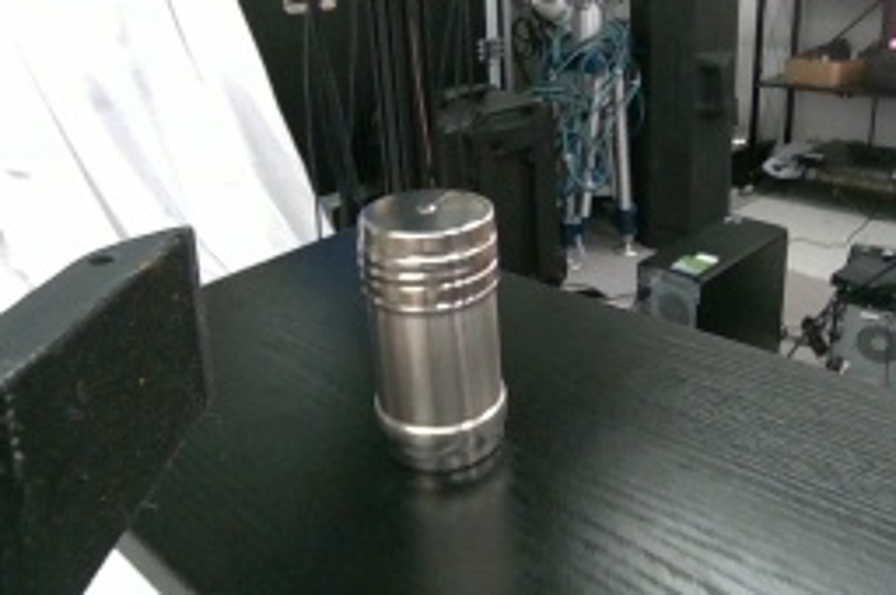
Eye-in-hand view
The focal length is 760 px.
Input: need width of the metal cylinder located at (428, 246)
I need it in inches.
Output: Best guess: 1.4 inches.
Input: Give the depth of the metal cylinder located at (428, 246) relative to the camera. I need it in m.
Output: Roughly 0.210 meters from the viewpoint.
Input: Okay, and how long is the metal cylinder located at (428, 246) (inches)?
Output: Somewhere around 3.4 inches.
